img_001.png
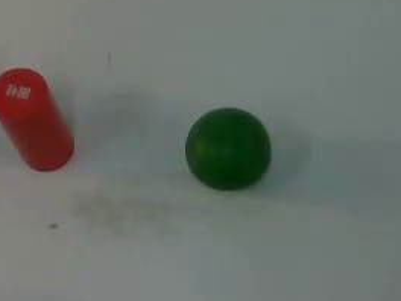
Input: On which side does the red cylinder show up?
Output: left
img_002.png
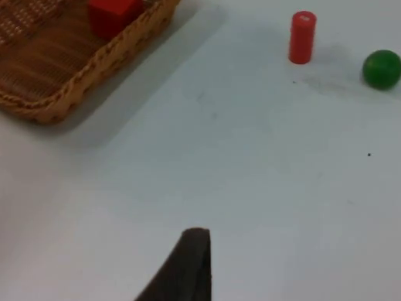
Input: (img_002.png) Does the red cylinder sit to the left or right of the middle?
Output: right
